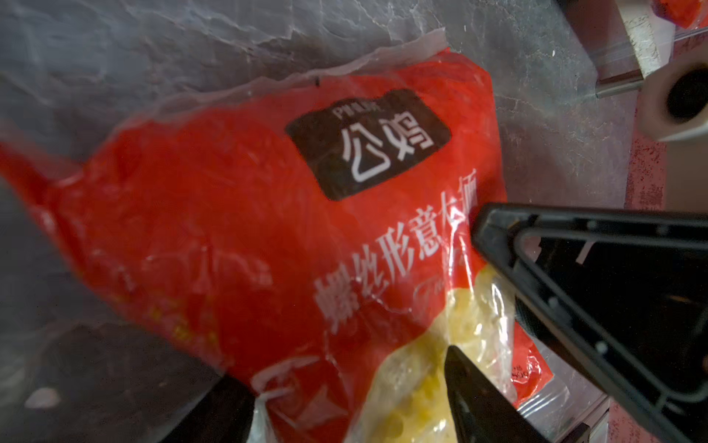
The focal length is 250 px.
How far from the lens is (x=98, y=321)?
0.08 m

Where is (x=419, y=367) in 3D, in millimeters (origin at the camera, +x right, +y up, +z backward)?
(23, -47, -85)

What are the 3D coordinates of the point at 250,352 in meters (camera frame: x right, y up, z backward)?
(-0.027, -0.033, -0.066)

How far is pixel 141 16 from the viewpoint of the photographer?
0.08 meters

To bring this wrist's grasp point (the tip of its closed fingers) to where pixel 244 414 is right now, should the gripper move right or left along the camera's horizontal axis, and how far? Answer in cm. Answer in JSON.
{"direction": "left", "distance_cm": 3.4}

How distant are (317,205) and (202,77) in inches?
2.56

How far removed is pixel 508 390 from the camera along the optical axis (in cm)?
11.1

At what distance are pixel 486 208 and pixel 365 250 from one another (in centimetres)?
4.8

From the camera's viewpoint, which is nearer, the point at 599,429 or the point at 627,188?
the point at 599,429

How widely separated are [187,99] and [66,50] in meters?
0.03

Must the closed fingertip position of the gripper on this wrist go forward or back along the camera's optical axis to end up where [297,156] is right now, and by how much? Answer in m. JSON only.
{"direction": "back", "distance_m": 0.026}

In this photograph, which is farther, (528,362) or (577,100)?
(577,100)

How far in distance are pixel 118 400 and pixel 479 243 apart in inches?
5.09

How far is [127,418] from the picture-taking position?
8.2 centimetres

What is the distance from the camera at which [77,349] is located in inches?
2.92

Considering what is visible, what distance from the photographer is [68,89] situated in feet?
0.23

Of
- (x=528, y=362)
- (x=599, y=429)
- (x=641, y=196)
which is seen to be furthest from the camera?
(x=641, y=196)

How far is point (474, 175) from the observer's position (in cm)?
9.3

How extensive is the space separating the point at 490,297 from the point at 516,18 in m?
0.24

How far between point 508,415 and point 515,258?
43mm

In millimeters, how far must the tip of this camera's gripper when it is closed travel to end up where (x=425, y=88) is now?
102

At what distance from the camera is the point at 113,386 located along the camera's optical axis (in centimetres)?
7.9

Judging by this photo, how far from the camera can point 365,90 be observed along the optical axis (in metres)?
0.09

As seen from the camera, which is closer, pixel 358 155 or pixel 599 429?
pixel 358 155

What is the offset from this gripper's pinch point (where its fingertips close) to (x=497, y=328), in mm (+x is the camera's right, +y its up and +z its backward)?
(62, 9, -9)

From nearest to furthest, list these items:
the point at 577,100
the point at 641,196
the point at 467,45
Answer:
1. the point at 467,45
2. the point at 577,100
3. the point at 641,196

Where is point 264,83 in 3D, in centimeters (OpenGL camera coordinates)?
(-3.5, 5.2, -10.1)
